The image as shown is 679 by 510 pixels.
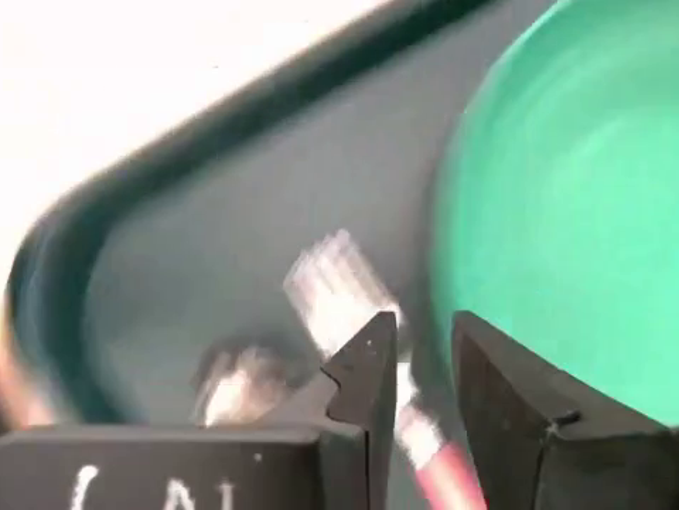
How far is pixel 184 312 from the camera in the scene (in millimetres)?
205

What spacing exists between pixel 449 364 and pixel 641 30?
15.8cm

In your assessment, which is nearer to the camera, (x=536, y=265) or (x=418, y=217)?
(x=536, y=265)

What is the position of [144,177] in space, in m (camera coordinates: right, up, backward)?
(-0.081, 0.032, -0.200)

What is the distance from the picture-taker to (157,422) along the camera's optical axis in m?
0.200

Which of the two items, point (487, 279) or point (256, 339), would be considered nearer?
point (487, 279)

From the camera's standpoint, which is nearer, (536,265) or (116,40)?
(536,265)

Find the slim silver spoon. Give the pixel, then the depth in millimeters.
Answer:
[238,381], 204 millimeters

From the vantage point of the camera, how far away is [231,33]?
0.687 feet

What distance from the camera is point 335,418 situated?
0.060m

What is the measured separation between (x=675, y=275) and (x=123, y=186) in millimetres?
237

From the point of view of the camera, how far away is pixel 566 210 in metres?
0.180

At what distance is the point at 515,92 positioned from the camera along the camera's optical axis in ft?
0.552

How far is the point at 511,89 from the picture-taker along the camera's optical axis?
0.548 ft

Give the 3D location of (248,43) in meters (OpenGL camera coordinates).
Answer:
(-0.040, 0.094, -0.208)

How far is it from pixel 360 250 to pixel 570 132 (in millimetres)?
100

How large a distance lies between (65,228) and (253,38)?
0.371 ft

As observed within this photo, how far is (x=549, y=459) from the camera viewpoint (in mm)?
55
